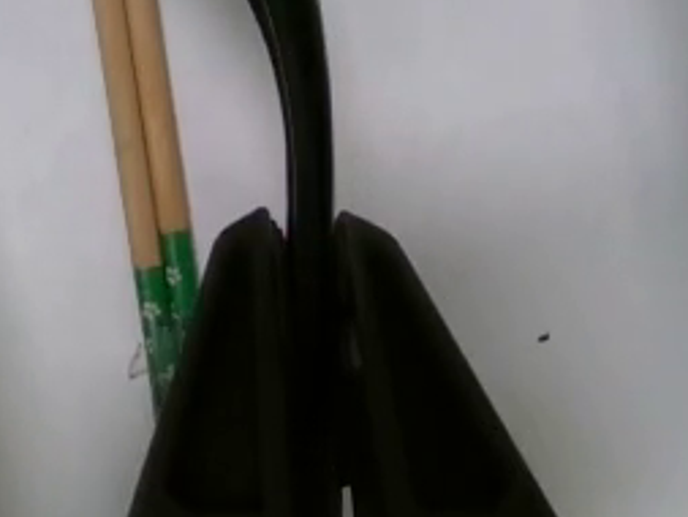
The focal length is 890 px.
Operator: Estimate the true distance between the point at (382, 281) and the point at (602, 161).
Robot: Around 130 millimetres, point to point.
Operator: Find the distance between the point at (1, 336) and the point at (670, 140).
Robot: About 168 millimetres.
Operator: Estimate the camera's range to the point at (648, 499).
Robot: The depth is 225 millimetres.
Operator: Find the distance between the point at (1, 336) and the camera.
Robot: Estimated at 205 millimetres.
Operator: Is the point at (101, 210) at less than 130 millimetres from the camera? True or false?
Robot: False
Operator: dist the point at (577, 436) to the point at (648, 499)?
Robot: About 24 millimetres, straight-line.
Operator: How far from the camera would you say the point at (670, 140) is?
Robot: 223 millimetres.
